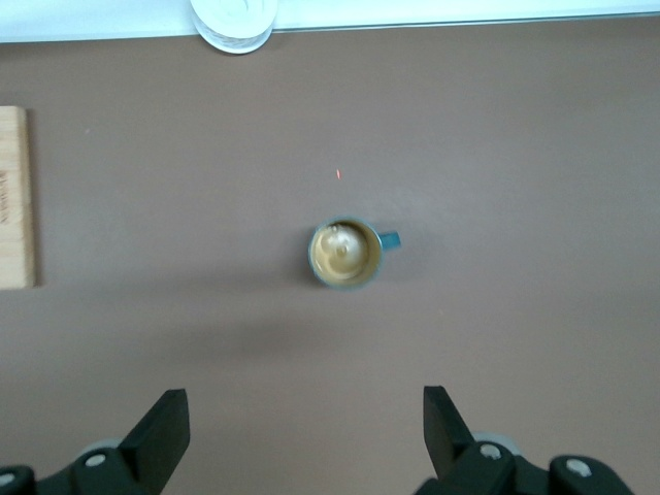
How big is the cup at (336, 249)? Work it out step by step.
True size ≈ 9.3 cm
Edge pixels: (311, 240), (380, 266)
Apparent size = √((380 − 311)² + (266 − 240)²) = 74 px
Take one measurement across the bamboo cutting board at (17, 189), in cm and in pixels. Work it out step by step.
True size ≈ 23.8 cm
Edge pixels: (17, 107), (17, 288)
Apparent size = 288 − 107 = 181 px
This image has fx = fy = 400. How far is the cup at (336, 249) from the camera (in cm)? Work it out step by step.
Depth = focal length × true size / apparent size = 400 × 9.3 / 74 = 50.3 cm
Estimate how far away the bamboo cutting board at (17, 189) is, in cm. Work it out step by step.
Depth = focal length × true size / apparent size = 400 × 23.8 / 181 = 52.6 cm
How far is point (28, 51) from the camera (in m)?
0.54
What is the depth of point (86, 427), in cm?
53.9
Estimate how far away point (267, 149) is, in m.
0.54
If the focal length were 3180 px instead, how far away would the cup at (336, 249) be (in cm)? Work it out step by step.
Depth = focal length × true size / apparent size = 3180 × 9.3 / 74 = 399.6 cm
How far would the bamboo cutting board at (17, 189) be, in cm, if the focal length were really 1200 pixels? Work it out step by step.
Depth = focal length × true size / apparent size = 1200 × 23.8 / 181 = 157.8 cm
